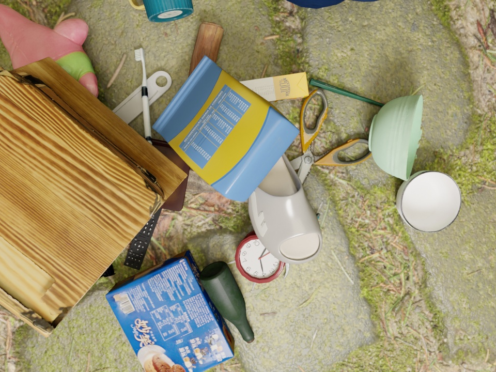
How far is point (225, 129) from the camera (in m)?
0.72
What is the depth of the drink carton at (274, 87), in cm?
83.6
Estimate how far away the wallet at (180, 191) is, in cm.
81.9
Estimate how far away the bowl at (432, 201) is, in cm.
88.4
